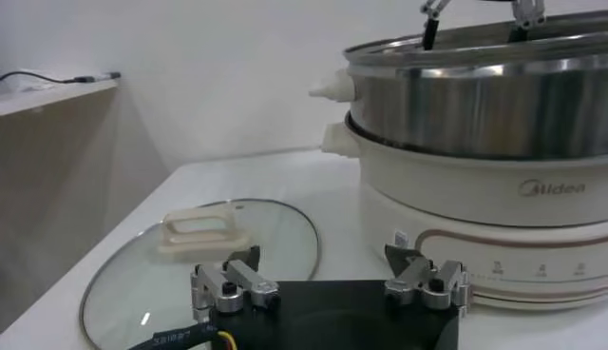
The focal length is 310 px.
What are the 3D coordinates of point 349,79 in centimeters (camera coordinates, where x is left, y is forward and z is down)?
(-4.0, 29.9, -9.4)

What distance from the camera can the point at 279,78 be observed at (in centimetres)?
65.2

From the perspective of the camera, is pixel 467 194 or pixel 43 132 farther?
pixel 43 132

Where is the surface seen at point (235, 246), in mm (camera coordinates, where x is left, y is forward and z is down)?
(87, 379, 83)

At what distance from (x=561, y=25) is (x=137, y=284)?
0.588 m

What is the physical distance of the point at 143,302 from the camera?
0.346 m

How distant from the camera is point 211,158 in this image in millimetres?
735

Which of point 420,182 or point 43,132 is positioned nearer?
point 420,182

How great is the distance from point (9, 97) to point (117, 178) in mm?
275

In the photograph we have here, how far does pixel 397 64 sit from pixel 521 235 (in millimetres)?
158

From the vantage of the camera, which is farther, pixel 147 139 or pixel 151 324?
pixel 147 139

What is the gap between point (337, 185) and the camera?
534 mm

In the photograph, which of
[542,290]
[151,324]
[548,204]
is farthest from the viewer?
[151,324]

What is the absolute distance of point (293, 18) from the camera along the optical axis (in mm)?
601

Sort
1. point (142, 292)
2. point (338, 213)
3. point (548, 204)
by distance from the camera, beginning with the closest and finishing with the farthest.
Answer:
point (548, 204), point (142, 292), point (338, 213)

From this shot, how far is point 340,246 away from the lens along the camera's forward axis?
0.388 metres

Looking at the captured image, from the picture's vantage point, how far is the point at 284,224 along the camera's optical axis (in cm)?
44.3

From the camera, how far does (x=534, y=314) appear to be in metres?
0.269

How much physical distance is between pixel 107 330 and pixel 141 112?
20.15 inches

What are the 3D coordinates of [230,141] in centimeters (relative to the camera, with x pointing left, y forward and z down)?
(17.6, 71.5, -8.4)

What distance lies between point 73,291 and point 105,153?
0.451 m

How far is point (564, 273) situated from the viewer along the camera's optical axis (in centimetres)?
23.7

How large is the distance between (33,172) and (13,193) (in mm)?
95
